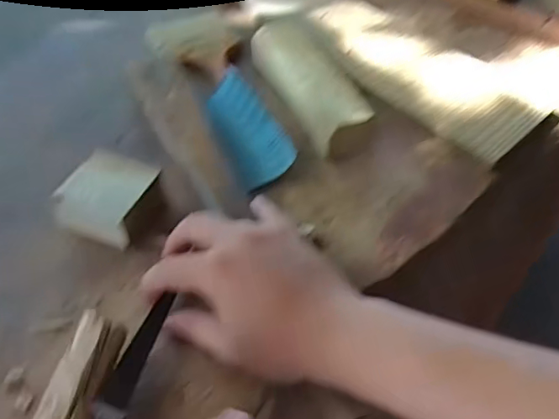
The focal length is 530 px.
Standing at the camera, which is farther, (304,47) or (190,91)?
(304,47)

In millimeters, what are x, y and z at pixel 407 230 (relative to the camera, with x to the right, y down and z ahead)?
(108, 18, 442)

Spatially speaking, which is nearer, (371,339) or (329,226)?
(371,339)

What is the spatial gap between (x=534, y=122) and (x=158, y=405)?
17.30 inches

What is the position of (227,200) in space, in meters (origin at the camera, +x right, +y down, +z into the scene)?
(-0.040, -0.007, 0.422)

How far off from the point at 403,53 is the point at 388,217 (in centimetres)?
23.8

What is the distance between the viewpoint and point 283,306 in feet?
0.983

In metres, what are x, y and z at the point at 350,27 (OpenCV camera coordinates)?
(0.084, -0.213, 0.620)

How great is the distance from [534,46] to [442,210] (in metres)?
0.310

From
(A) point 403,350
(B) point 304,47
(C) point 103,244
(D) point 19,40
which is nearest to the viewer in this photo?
(A) point 403,350

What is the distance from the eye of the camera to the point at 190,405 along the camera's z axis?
13.42 inches

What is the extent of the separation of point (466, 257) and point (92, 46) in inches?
17.90

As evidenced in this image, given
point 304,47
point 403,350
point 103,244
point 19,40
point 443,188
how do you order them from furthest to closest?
1. point 19,40
2. point 304,47
3. point 443,188
4. point 103,244
5. point 403,350

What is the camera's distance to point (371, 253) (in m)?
0.427

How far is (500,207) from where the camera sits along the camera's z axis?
0.485 m

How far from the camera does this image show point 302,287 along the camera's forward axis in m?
0.305

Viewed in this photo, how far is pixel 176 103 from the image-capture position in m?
0.468

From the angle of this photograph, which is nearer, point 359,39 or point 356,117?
point 356,117

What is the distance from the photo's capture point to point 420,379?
0.286m

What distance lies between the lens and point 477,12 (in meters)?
0.643

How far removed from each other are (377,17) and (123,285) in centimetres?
43.3

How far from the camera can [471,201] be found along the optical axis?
1.512ft

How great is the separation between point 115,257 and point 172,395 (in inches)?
4.80
